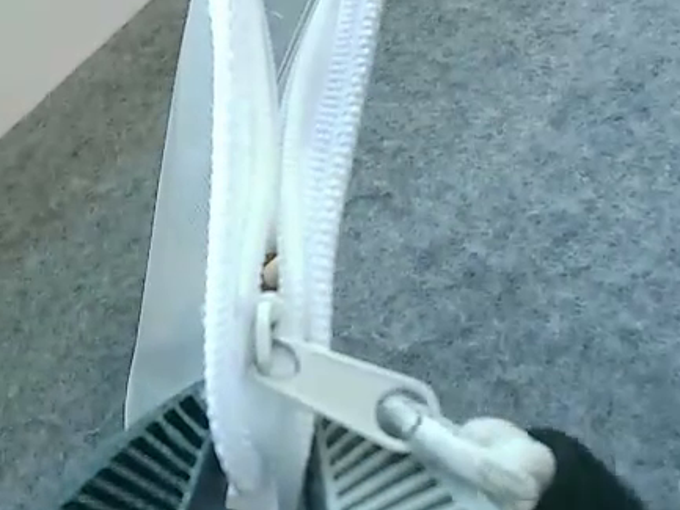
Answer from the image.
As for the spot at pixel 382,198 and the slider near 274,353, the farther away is the spot at pixel 382,198.
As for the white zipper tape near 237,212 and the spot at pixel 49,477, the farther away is the spot at pixel 49,477.
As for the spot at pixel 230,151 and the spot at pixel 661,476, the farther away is the spot at pixel 661,476.
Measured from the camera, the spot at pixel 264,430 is 11.1 centimetres away.
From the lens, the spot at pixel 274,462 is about 11.3 centimetres away.
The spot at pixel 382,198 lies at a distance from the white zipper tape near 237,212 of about 19.7 centimetres.
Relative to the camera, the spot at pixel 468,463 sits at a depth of 10.1 centimetres.
